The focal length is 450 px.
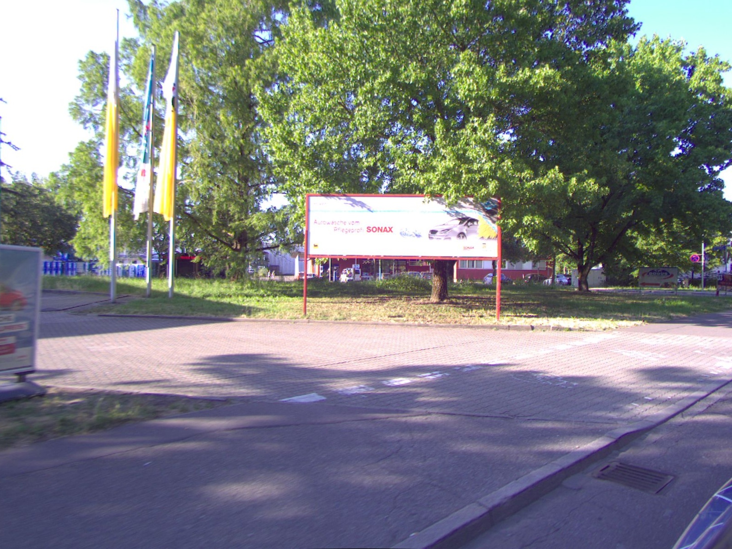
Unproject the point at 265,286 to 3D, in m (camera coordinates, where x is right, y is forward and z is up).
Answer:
(-3.90, 17.54, -0.46)

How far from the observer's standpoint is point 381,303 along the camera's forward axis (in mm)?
15188

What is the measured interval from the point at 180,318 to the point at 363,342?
17.8ft

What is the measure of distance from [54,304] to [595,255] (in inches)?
894

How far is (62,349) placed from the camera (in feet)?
24.8

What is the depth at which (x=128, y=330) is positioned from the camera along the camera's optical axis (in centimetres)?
966

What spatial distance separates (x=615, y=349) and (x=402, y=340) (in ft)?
13.1

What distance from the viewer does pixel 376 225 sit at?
12.0 meters

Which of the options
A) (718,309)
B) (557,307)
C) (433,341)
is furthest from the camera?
(718,309)

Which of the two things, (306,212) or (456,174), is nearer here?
(456,174)

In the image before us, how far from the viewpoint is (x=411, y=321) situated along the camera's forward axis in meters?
11.4

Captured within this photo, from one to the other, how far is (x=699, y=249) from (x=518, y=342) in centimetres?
4088

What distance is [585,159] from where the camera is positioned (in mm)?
15005

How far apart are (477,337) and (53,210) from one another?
28.7 metres

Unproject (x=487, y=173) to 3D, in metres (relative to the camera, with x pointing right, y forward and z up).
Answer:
(2.79, 10.45, 2.24)

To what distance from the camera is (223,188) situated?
20.3 meters

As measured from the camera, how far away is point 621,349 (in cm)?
865

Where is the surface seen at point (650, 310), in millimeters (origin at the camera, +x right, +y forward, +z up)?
(8787, 14063, -1077)

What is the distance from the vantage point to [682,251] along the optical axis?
40.8 metres

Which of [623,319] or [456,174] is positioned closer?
[456,174]

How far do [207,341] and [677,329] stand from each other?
10889 millimetres

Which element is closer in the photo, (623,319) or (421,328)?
(421,328)

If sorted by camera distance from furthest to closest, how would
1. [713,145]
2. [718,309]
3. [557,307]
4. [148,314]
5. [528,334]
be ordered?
[713,145]
[718,309]
[557,307]
[148,314]
[528,334]
